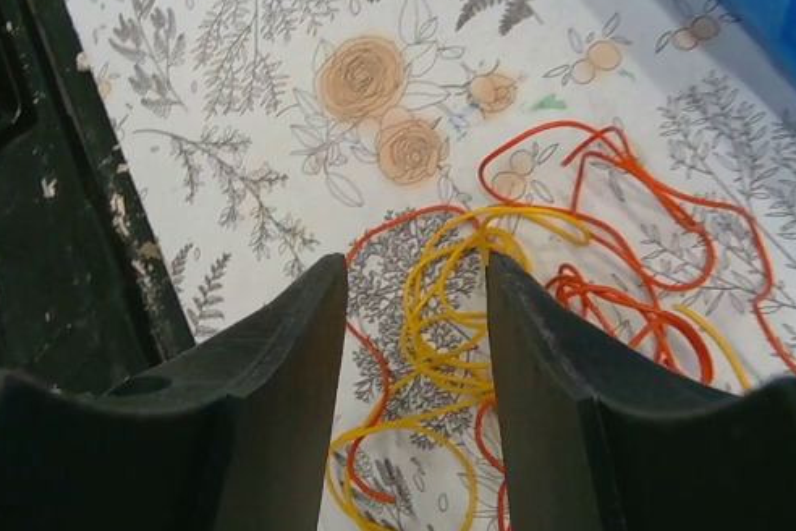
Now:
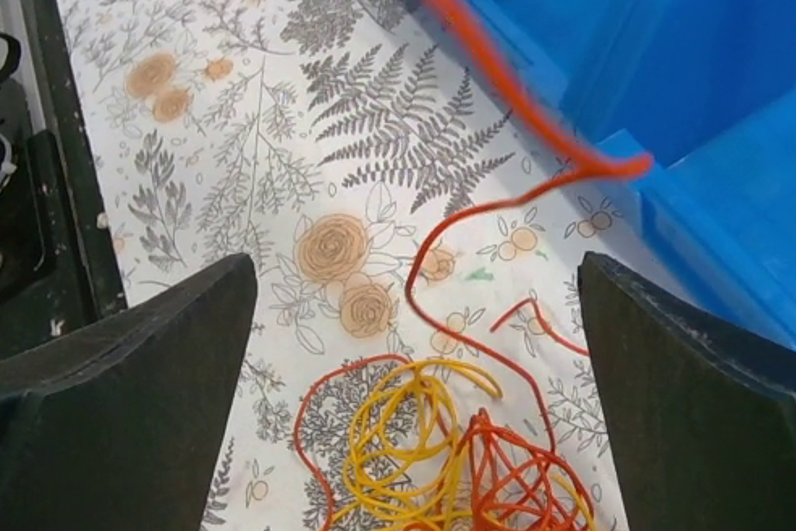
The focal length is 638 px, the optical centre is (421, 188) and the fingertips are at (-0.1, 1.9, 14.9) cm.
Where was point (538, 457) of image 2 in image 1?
[652, 318]
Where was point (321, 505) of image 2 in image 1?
[374, 376]
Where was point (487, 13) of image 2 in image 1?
out of view
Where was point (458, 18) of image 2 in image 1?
out of view
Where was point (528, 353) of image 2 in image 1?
[614, 197]
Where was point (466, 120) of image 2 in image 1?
out of view
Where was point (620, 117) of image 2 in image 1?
out of view
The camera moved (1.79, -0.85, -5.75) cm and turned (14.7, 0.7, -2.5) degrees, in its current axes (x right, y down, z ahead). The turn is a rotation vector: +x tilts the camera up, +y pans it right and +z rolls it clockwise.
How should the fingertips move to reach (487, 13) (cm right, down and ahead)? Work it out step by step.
In image 1: out of view, so can't triangulate
Depth ≈ 30.7 cm
Right of the camera = (x - centre x) * depth / focal length = (487 - 421) * 30.7 / 638 = 3.2 cm
Down from the camera = (y - centre y) * depth / focal length = (13 - 188) * 30.7 / 638 = -8.4 cm
From the fingertips = (right, down, depth) - fingertips = (3.2, -8.4, 30.7) - (-0.1, 1.9, 14.9) = (3.3, -10.3, 15.8) cm
Would closing now pinch that exact spot? no
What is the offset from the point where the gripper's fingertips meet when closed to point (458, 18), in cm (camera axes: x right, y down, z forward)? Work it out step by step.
In image 1: out of view, so can't triangulate
Depth ≈ 33.0 cm
Right of the camera = (x - centre x) * depth / focal length = (458 - 421) * 33.0 / 638 = 1.9 cm
Down from the camera = (y - centre y) * depth / focal length = (18 - 188) * 33.0 / 638 = -8.8 cm
From the fingertips = (right, down, depth) - fingertips = (1.9, -8.8, 33.0) - (-0.1, 1.9, 14.9) = (2.0, -10.7, 18.1) cm
Would closing now pinch that exact spot? no
